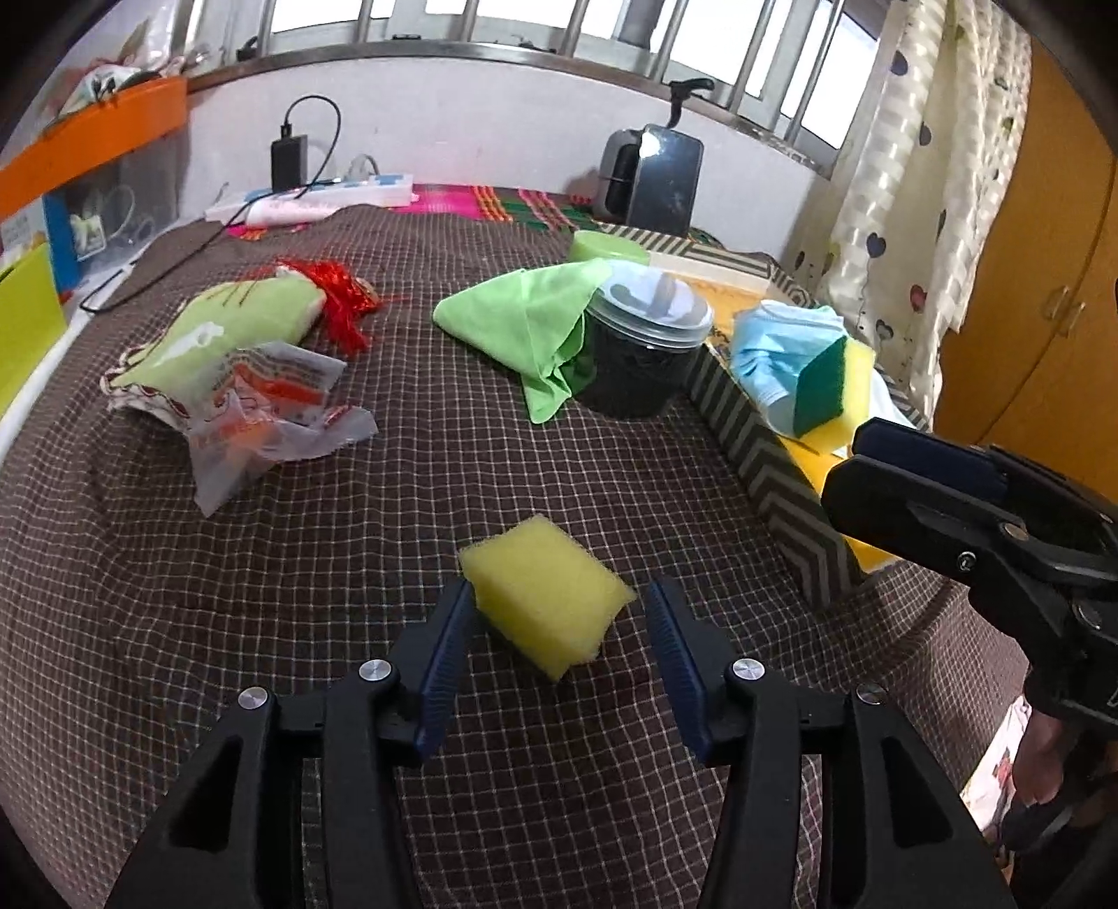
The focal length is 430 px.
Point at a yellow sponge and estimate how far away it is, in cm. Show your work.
Pixel: (548, 602)
Endpoints: (483, 540), (602, 642)
Span in the image = √((602 − 483)² + (642 − 540)²) = 157 px
Real span ≈ 4.5 cm
Depth = focal length × real span ÷ span in the image = 430 × 4.5 ÷ 157 = 12.3 cm
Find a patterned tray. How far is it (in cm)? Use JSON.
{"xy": [782, 482], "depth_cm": 17.6}
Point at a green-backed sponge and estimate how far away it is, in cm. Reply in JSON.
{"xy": [832, 384], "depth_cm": 19.9}
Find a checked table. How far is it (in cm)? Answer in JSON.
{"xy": [279, 559], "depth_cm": 12.9}
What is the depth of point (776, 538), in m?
0.182
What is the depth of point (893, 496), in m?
0.073
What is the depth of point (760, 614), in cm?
15.6
